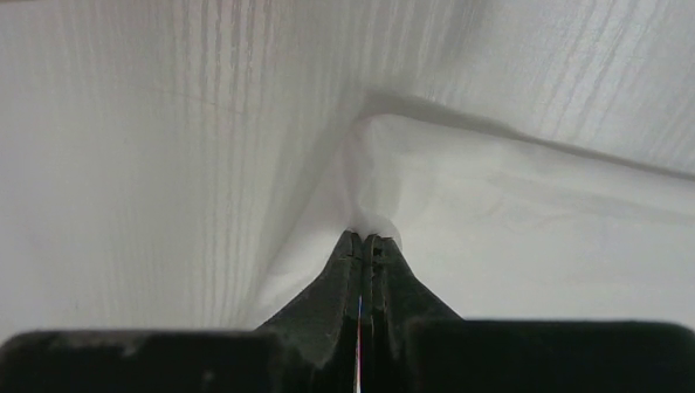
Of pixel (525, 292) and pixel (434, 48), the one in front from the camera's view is pixel (434, 48).
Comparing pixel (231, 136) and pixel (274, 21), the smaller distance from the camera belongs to pixel (274, 21).
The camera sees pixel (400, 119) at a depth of 17 cm.
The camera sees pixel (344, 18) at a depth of 15 cm.
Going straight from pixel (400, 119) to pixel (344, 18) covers 4 cm.
